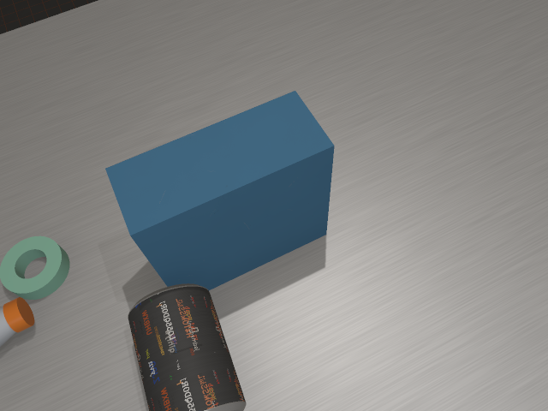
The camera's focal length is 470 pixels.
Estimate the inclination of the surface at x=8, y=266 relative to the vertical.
90°
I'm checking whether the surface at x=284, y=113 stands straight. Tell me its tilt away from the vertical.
90°
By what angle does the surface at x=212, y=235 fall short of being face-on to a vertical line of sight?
90°
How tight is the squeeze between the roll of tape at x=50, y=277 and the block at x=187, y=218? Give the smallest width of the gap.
9.3 centimetres
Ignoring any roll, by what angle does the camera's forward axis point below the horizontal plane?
60°
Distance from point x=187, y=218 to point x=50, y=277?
20.6 centimetres
